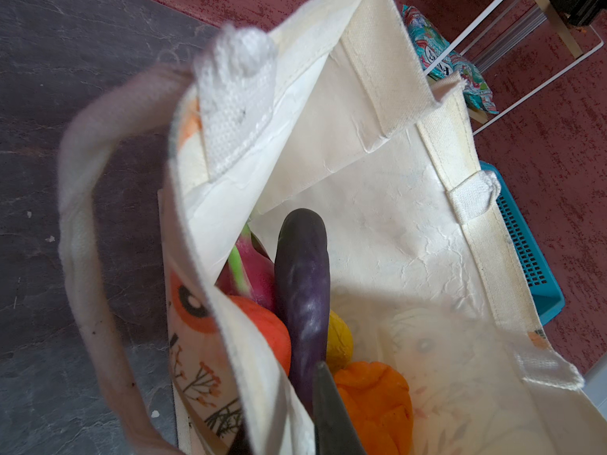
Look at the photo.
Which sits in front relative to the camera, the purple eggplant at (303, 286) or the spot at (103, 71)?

purple eggplant at (303, 286)

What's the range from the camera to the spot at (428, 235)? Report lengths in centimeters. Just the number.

23.5

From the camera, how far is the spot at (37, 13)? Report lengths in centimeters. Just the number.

31.8

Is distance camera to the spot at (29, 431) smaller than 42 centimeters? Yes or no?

yes

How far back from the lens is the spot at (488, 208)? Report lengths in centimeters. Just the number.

22.3

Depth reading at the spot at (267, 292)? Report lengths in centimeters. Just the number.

23.5

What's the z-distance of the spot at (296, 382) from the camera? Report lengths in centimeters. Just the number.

20.5

